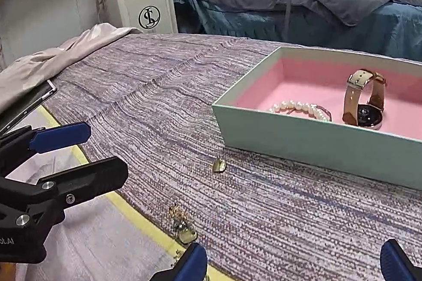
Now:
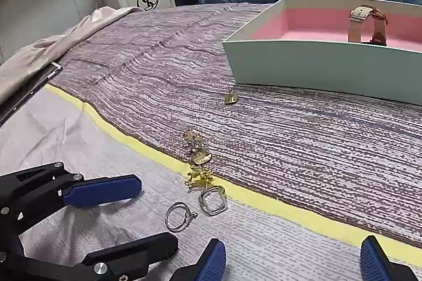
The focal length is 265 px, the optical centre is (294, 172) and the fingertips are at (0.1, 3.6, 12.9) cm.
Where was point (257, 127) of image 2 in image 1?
[243, 207]
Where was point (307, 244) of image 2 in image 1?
out of view
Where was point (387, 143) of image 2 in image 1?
[372, 237]
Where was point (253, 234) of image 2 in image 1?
out of view
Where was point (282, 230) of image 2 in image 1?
out of view
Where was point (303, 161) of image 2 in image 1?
[286, 254]
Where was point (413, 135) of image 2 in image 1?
[399, 227]
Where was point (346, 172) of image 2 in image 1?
[327, 269]
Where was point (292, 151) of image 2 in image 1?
[276, 241]
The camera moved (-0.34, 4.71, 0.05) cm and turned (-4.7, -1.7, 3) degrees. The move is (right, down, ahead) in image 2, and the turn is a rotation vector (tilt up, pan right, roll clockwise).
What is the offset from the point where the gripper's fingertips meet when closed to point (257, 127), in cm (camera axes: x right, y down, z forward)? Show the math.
Same point in image 1: (243, 207)
Lens distortion: small
With the camera's turn undone = (243, 207) rotated by (4.7, 1.7, -3) degrees = (253, 187)
Shift in y = 187 − 127 = 60 px
Pixels from centre = 187 − 172 = 15 px
Depth = (focal length × move down − pixels from centre × move ahead) / shift = (265 × 4.71 − 15 × 0.05) / 60 = (1248.15 − 0.75) / 60 = 1247.4 / 60 = 20.8 cm
Right of the camera = (x − centre x) × depth / focal length = (257 − 294) × 20.8 / 265 = -2.9 cm
Down from the camera = (y − centre y) × depth / focal length = (127 − 172) × 20.8 / 265 = -3.5 cm
From the fingertips = (right, down, depth) − fingertips = (-2.9, -3.5, 20.8) − (0.1, 3.6, 12.9) = (-3.0, -7.1, 7.9) cm
Between the fingers? no
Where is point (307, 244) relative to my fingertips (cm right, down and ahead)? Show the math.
Same point in image 1: out of view, so can't triangulate
Depth by eye ≈ 13.3 cm
Right of the camera = (x − centre x) × depth / focal length = (307 − 294) × 13.3 / 265 = 0.7 cm
Down from the camera = (y − centre y) × depth / focal length = (244 − 172) × 13.3 / 265 = 3.6 cm
From the fingertips = (right, down, depth) − fingertips = (0.7, 3.6, 13.3) − (0.1, 3.6, 12.9) = (0.6, 0.0, 0.4) cm
Between the fingers? yes
